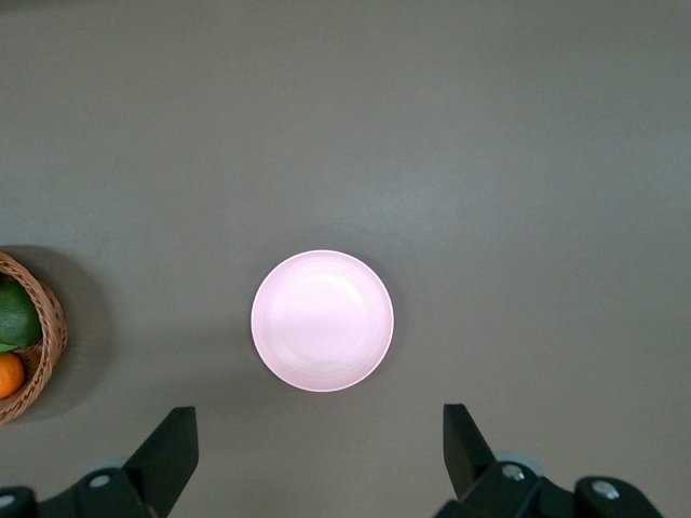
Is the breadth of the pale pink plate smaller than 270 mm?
yep
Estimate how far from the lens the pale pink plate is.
approximately 593 mm
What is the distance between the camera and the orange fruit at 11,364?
approximately 543 mm
